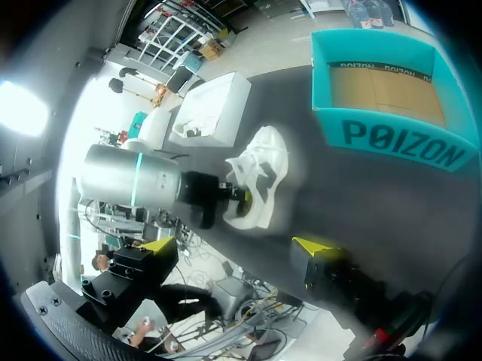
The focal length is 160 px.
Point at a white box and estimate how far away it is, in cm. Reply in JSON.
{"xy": [212, 109], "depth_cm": 64.1}
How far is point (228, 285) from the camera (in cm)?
105.5
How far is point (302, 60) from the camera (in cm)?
126.1
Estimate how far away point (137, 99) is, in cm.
331.6
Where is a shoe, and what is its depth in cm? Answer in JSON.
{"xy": [260, 168], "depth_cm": 38.6}
